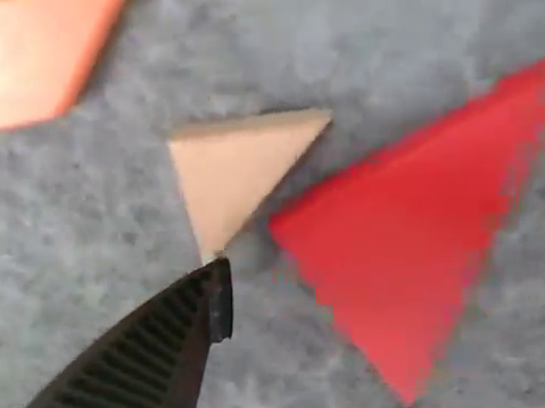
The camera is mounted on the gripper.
Q1. Is the surface at 280,75 in excess of 20 centimeters from the lens? (Y/N)
A1. N

Q2. How far back from the lens is the surface at 291,65 (cm)? Tell me briefly.
A2. Looks like 10.6 centimeters.

Q3. How far back from the lens is the surface at 344,279 (cm)? Tell me briefly.
A3. Close to 12.0 centimeters.

Q4. How far is the surface at 180,97 from me, looking through this camera (cm)? Tell me briefly.
A4. Close to 11.0 centimeters.

